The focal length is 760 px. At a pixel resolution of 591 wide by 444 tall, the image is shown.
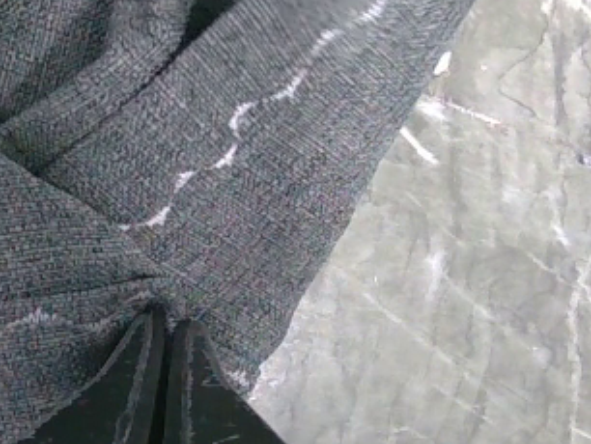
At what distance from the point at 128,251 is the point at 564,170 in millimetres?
113

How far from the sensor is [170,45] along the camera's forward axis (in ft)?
0.456

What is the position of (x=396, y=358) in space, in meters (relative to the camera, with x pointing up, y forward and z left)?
(-0.033, 0.183, -0.024)

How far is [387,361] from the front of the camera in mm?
182

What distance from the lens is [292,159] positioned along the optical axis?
0.153 m

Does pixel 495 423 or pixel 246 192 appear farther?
pixel 495 423

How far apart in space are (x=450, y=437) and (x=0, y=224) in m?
0.121

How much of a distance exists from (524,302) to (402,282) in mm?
34

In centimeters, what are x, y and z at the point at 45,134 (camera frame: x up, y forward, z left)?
(1.6, 13.3, 4.5)

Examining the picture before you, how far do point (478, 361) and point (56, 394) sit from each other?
0.104 meters

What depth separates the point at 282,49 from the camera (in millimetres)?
145

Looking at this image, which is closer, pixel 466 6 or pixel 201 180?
pixel 201 180

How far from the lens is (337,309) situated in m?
0.177

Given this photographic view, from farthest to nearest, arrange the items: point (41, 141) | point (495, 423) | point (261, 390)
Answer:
point (495, 423) > point (261, 390) > point (41, 141)

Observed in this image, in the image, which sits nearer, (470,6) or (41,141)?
(41,141)

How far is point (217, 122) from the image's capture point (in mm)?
144

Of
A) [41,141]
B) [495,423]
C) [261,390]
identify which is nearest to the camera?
[41,141]

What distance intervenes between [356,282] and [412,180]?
0.089 feet

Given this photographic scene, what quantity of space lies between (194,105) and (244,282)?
0.128ft

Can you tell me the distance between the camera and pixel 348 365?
0.588 ft

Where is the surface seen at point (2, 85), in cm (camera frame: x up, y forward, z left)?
(2.5, 13.6, 5.4)

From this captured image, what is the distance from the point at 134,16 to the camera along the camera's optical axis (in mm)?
139

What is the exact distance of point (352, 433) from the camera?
181 millimetres
